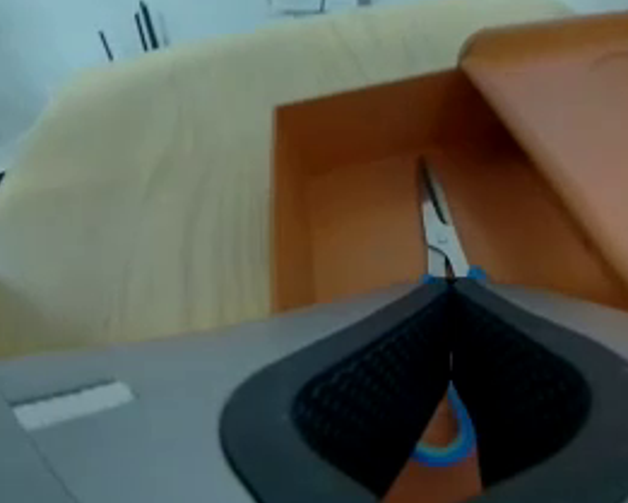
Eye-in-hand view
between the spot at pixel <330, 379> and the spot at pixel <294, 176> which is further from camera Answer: the spot at pixel <294, 176>
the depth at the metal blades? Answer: 0.185 m
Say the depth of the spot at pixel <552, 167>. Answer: 0.112 m
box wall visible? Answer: yep
